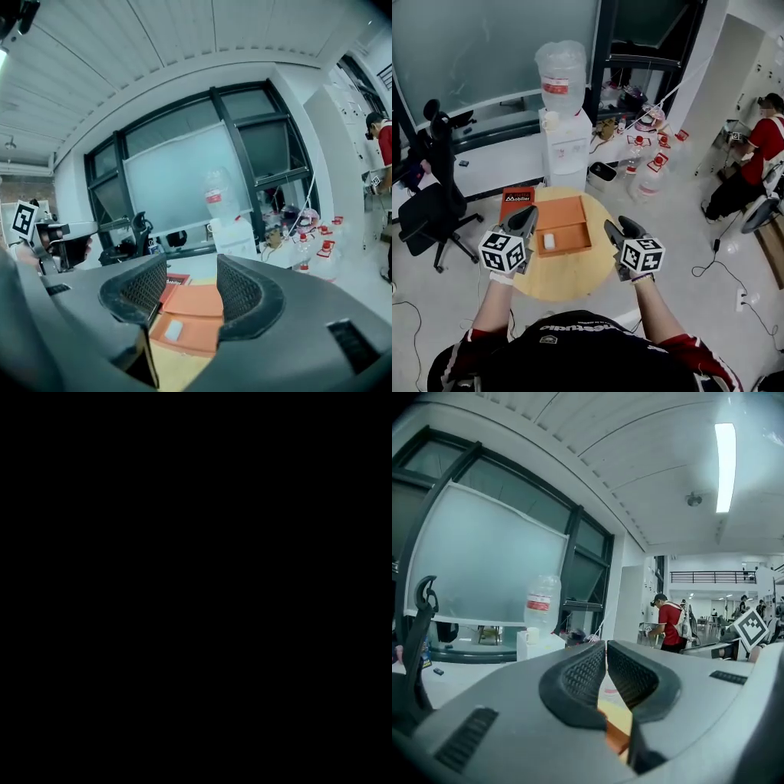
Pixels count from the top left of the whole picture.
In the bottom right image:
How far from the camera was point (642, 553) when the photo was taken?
8.844 ft

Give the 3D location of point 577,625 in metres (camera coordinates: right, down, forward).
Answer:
(-0.223, 0.734, 2.190)

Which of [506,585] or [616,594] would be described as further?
[616,594]

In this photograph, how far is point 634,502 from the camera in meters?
1.57

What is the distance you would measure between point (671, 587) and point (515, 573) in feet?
27.12

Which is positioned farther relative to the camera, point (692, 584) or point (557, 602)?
point (692, 584)

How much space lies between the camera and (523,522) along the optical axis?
1135 millimetres

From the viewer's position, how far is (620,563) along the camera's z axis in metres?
1.98

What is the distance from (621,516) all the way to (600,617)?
1.88 meters

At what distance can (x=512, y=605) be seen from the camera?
1140 millimetres

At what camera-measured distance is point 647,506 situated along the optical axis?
1560mm

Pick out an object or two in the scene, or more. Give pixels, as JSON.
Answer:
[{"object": "ceiling strip light", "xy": [726, 467]}]

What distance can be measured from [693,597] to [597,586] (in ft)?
27.28

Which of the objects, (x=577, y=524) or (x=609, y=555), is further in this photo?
(x=609, y=555)

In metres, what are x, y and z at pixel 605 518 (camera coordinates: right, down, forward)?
(0.270, -1.181, 1.770)

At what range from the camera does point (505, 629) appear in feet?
3.78

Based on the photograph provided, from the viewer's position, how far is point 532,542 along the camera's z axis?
4.082 ft

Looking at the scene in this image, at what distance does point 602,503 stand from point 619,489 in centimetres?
35.9
